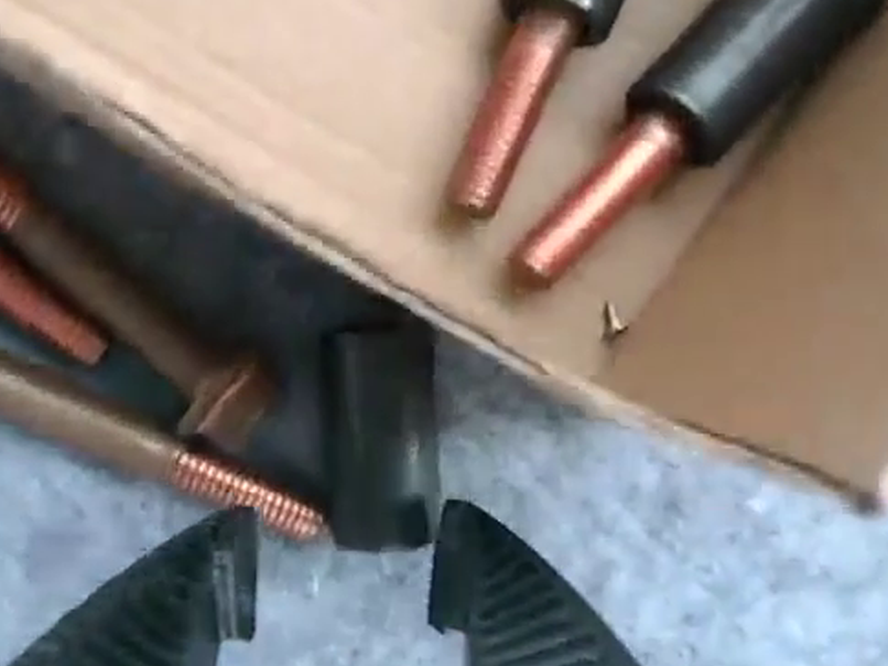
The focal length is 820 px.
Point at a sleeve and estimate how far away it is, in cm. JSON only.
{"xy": [381, 440], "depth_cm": 12.6}
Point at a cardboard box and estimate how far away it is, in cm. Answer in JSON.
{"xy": [171, 63], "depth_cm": 13.3}
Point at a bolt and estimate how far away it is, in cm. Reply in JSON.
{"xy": [59, 403], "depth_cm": 13.0}
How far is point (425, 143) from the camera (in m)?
0.14
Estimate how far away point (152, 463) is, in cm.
13.2
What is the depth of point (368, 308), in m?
0.14
